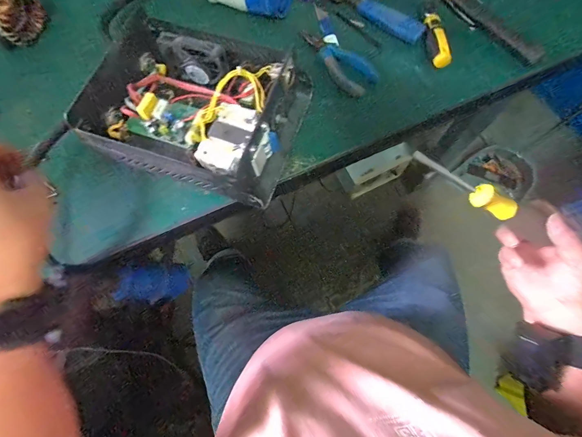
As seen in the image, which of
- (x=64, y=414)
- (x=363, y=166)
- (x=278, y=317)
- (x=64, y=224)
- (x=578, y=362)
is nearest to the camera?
(x=64, y=414)

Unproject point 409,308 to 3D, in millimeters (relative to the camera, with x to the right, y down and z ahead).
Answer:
(227, 173, 565)

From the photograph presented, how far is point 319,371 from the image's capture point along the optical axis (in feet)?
1.020

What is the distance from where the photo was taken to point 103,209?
0.386 metres

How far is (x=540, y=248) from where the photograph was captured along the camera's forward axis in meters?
0.329

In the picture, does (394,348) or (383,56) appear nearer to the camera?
(394,348)

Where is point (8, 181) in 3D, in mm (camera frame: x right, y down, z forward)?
(-215, -28, 223)

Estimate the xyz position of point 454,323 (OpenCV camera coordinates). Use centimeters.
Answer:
(30.4, 19.6, 54.8)

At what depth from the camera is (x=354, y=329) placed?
14.86 inches

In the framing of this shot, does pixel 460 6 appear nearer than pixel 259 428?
No

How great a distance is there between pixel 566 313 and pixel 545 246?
0.232 feet

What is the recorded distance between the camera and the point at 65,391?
0.854ft

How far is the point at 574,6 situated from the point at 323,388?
0.677 meters

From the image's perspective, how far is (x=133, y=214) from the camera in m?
0.381

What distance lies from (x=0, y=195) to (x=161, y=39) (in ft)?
0.785

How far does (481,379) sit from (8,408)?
71.3cm

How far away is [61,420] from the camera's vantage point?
25.3 centimetres

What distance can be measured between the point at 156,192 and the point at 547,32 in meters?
0.716

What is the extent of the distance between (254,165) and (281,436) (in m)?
0.249

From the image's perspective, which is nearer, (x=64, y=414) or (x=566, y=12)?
(x=64, y=414)

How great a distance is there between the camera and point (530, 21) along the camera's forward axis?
534 millimetres

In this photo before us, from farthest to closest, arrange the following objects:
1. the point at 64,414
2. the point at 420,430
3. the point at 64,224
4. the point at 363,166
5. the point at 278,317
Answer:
the point at 363,166, the point at 278,317, the point at 64,224, the point at 64,414, the point at 420,430

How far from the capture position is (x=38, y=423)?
9.36 inches
